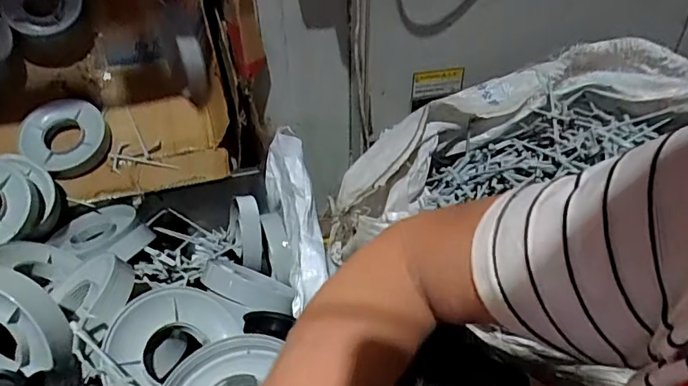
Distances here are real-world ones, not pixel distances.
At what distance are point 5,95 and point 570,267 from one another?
1123 mm

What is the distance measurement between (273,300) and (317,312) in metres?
0.47

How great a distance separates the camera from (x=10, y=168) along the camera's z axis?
89.2 cm

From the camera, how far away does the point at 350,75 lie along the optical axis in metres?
1.11

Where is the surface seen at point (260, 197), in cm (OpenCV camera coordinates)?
(-17.3, 1.0, 107.3)

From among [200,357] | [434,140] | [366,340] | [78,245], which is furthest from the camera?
[78,245]

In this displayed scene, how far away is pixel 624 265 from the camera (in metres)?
0.22

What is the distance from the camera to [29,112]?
41.00 inches

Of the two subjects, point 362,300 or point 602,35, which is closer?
point 362,300

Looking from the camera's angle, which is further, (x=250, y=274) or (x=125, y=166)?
(x=125, y=166)

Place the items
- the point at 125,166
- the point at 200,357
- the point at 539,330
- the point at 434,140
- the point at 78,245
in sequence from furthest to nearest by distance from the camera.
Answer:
the point at 125,166 → the point at 78,245 → the point at 434,140 → the point at 200,357 → the point at 539,330

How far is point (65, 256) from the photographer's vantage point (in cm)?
82.5

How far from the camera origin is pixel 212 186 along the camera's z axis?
1.09 meters

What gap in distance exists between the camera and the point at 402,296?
12.31 inches

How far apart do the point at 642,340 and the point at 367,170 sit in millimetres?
555

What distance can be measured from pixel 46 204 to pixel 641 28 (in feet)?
3.60

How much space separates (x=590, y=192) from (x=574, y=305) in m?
0.05

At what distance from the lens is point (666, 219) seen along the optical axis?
19.9cm

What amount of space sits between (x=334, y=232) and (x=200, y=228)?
499mm

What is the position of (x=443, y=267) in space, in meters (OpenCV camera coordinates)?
(0.060, 0.045, 0.308)

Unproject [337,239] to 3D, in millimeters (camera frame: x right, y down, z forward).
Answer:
(-9, 62, 678)

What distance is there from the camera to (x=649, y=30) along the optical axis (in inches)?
36.79

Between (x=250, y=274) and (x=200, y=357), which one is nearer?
(x=200, y=357)
